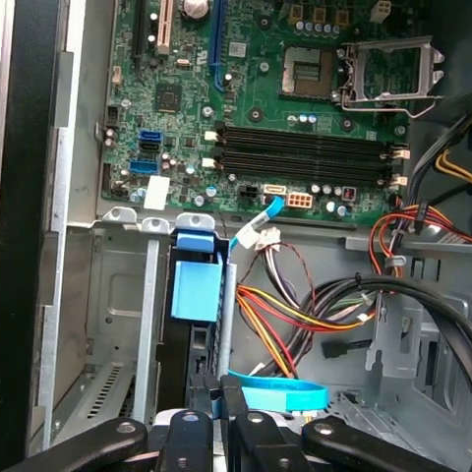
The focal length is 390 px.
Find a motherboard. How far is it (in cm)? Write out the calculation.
Position in the image: (250, 102)
Opposite edges: (109, 91), (413, 114)
Apparent span = sqrt((413 - 109)^2 + (114 - 91)^2) = 305 px
Actual span ≈ 23.9 cm
Distance from the camera = focal length * actual span / apparent span = 390 * 23.9 / 305 = 30.6 cm
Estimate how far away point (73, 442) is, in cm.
9.3
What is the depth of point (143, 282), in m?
0.33
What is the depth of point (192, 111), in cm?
31.5
